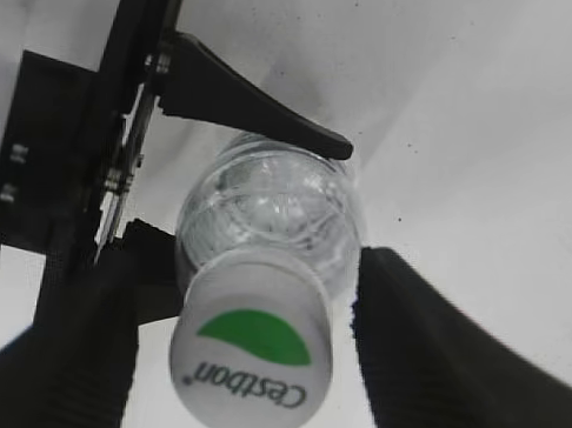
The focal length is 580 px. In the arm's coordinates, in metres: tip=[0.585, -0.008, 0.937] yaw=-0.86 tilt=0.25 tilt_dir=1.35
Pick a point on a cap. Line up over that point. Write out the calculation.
Cap: at (247, 348)
Going straight down, the gripper lands at: (247, 293)
Error right in the picture ≈ 0.003 m
Error up in the picture ≈ -0.003 m
Picture right, in the arm's axes = (cos(yaw), sin(yaw)) = (cos(-0.86), sin(-0.86)) = (0.652, -0.758)
Picture up, in the arm's axes = (-sin(yaw), cos(yaw)) = (0.758, 0.652)
Move = error right × picture right + error up × picture up = 0.003 × (0.652, -0.758) + (-0.003) × (0.758, 0.652) = (0.000, -0.004) m
Goal = tip + move = (0.585, -0.008) + (0.000, -0.004) = (0.585, -0.012) m
Distance to move = √(0.000² + (-0.004)²) = 0.004 m
Already lined up (within 0.02 m)? 0.004 < 0.02, so yes
